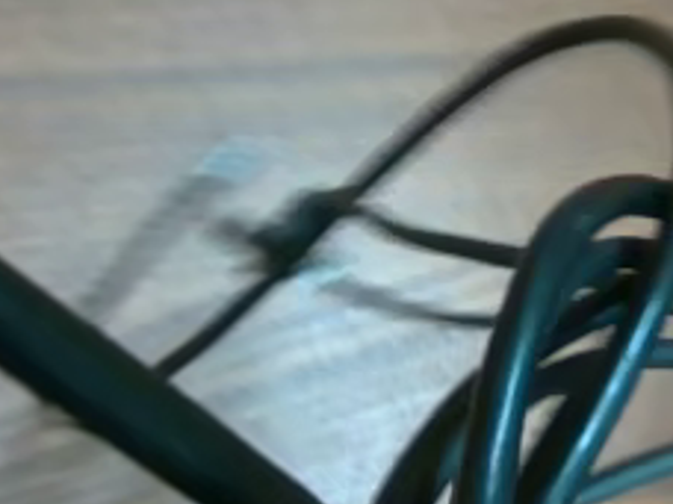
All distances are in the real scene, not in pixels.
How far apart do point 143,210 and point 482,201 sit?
144mm

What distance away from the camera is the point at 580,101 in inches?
17.72

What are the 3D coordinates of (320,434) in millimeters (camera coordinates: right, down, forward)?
(-5, 74, 390)

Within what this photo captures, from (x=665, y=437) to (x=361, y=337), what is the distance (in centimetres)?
14.6

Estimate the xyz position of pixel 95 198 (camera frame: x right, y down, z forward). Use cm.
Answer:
(-9.2, -2.1, 39.9)

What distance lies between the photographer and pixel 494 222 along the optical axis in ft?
1.398

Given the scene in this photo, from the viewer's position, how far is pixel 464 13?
45.0 cm

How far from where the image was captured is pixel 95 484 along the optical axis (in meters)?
0.372

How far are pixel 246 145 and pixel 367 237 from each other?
63mm

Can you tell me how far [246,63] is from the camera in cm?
42.5

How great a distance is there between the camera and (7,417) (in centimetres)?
37.3

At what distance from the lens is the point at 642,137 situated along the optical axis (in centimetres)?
45.1

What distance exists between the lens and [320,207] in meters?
0.414

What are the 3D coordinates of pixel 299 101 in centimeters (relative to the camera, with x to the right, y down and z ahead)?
(-1.4, -6.5, 42.5)

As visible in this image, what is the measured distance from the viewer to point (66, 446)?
0.374m

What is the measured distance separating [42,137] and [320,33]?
4.87 inches
